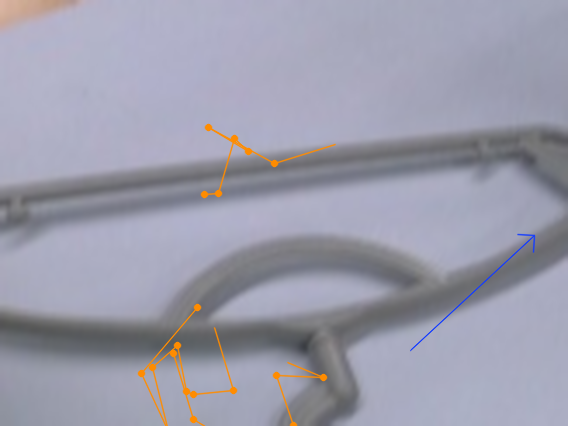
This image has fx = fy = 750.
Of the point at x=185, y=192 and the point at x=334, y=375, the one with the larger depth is the point at x=185, y=192.
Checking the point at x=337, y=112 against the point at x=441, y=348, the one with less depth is the point at x=441, y=348.
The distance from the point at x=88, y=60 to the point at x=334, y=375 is 26.1 cm.
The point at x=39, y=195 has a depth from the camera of 33.5 cm.
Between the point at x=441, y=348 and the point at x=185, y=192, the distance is 13.9 cm.
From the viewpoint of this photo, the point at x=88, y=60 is 44.3 cm away.
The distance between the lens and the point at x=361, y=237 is 34.9 cm.
